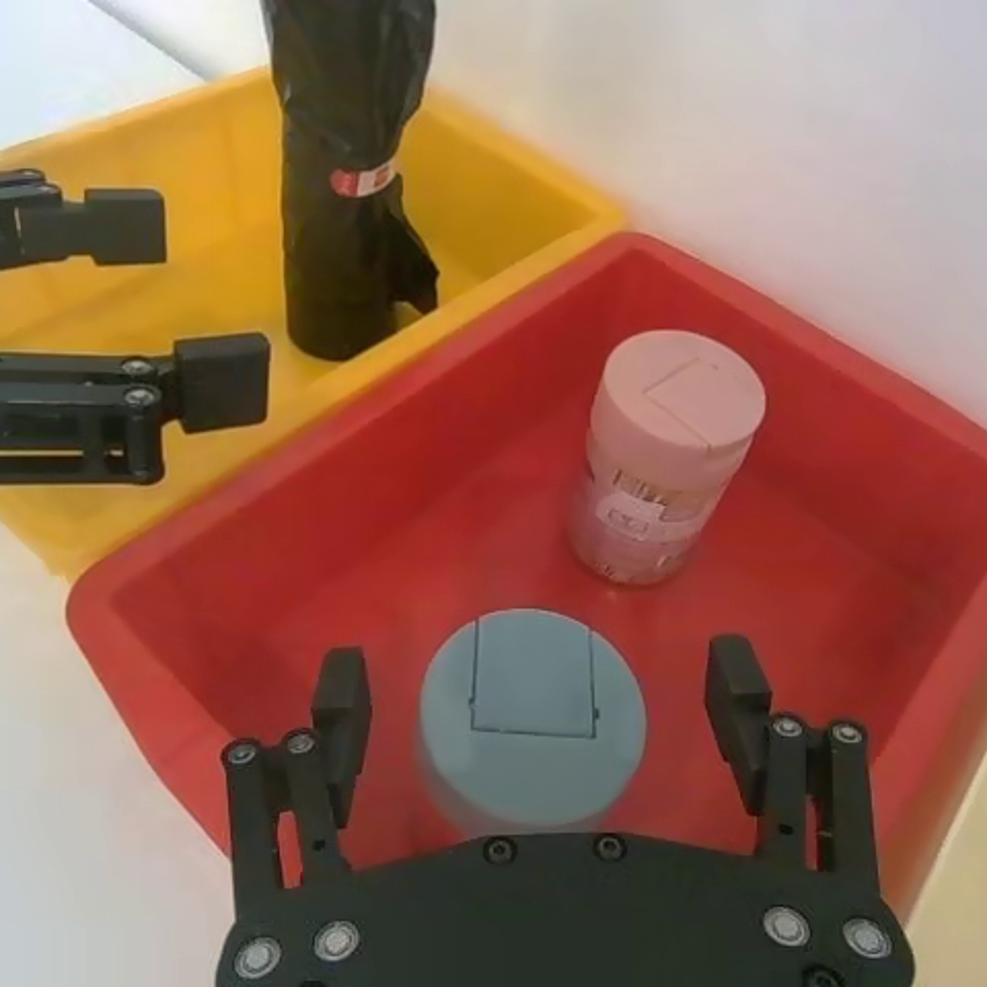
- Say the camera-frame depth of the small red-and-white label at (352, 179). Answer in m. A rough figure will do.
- roughly 0.27 metres
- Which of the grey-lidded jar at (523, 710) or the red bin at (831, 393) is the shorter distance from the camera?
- the grey-lidded jar
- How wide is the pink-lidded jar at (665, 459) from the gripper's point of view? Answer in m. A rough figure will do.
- roughly 0.05 metres
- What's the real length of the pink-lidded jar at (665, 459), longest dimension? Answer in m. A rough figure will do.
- roughly 0.09 metres
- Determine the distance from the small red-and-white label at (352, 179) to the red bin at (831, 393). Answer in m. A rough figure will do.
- roughly 0.18 metres
